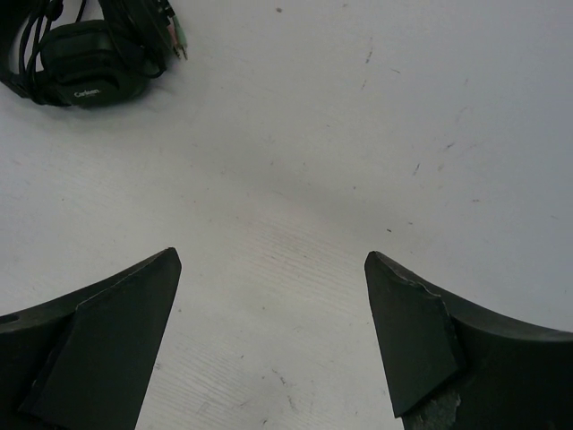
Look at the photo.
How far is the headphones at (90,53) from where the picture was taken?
Approx. 29 cm
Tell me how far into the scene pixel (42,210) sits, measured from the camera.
Approx. 32 cm
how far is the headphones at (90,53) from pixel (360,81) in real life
Approx. 25 cm
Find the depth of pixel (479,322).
Approx. 8 cm
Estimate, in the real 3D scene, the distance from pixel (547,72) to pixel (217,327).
Approx. 43 cm
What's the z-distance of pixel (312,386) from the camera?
Approx. 29 cm
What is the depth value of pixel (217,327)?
Approx. 30 cm
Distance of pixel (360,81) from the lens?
Approx. 36 cm
